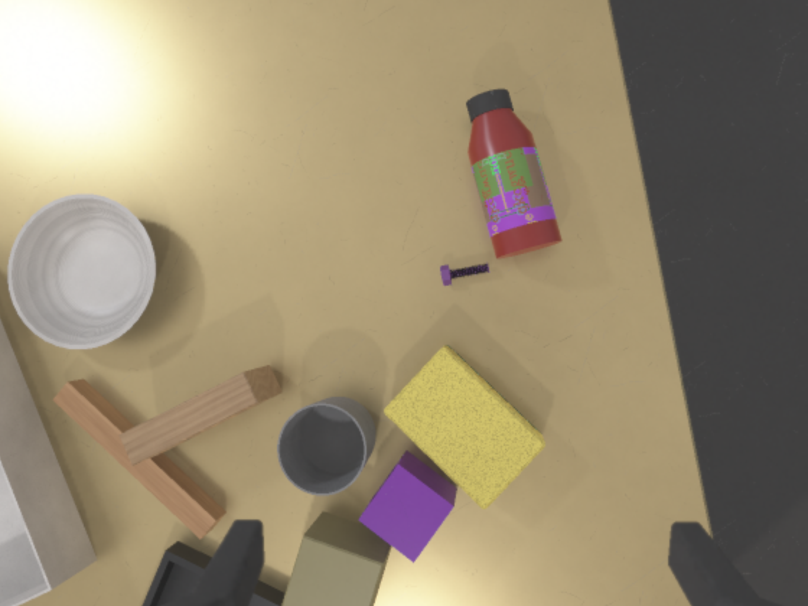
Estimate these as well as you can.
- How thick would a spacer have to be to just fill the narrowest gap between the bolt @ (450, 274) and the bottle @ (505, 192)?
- 0.9 cm
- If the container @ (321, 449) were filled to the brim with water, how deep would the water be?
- 4.5 cm
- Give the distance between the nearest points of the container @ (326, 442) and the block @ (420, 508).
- 1.6 cm
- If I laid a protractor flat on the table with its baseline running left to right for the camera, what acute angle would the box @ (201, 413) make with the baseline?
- 27 deg
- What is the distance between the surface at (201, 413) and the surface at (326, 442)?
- 9.0 cm
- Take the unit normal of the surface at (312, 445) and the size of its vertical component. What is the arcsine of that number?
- 89 deg
